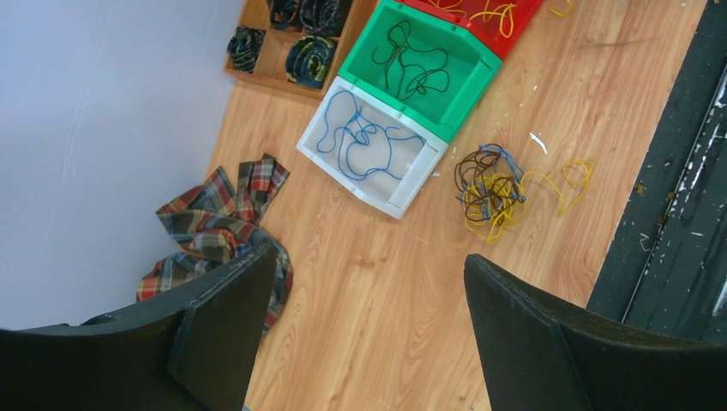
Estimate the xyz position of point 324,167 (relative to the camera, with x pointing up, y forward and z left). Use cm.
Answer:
(5.9, 51.7, 6.4)

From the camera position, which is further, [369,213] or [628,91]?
[369,213]

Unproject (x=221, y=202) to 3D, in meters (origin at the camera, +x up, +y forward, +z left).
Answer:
(0.013, 0.711, 0.286)

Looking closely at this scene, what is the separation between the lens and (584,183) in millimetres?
428

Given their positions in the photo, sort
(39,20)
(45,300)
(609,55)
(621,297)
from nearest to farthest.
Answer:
(621,297) < (609,55) < (39,20) < (45,300)

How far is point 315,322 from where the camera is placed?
0.589m

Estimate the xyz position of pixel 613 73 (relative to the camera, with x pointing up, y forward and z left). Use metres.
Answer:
(0.158, 0.425, -0.282)

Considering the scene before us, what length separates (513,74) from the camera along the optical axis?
0.480 m

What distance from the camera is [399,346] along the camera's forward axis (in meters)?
0.516

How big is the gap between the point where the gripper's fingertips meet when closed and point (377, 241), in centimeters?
40.3

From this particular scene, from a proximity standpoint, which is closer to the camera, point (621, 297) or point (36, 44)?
point (621, 297)

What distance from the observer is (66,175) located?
56.4 cm

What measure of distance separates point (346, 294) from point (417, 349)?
0.132 meters

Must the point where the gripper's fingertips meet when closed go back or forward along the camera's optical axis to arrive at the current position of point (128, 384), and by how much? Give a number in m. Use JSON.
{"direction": "back", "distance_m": 0.088}

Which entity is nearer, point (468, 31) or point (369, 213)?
point (468, 31)

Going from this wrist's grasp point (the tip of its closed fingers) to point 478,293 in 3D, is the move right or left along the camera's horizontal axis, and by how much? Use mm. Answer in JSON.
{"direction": "right", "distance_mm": 38}

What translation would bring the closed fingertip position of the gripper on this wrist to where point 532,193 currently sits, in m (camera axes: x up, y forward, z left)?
(0.039, 0.304, -0.201)

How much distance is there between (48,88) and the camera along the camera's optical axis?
0.515 meters

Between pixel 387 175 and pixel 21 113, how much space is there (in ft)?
1.679

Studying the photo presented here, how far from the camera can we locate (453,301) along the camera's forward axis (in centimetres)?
48.7

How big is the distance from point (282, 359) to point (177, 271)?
25.4 cm

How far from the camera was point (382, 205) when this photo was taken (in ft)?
1.616

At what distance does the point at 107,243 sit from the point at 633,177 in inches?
31.40

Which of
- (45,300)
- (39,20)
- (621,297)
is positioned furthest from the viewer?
(45,300)

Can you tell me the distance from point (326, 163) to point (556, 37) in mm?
336

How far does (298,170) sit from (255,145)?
0.406 feet

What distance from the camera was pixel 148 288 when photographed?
2.197 ft
